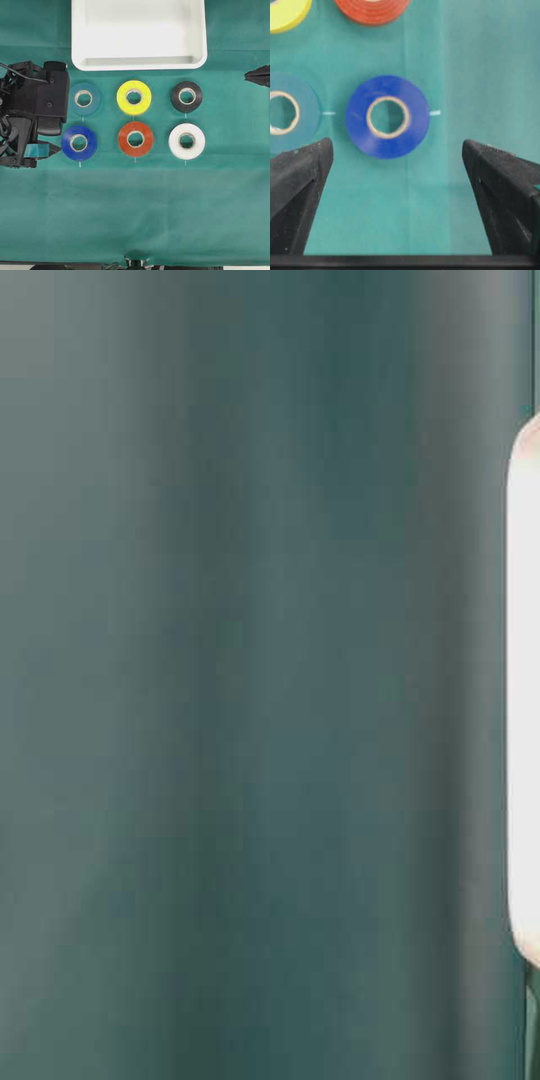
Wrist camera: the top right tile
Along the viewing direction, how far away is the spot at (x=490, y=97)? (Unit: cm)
approx. 35.7 cm
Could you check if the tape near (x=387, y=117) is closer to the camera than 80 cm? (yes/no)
yes
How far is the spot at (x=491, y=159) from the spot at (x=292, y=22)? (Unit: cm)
approx. 25.3 cm
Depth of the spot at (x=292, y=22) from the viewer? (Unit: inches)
approx. 12.2 in
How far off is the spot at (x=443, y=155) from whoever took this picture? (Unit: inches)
approx. 13.9 in
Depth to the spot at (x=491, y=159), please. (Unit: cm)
approx. 12.0 cm
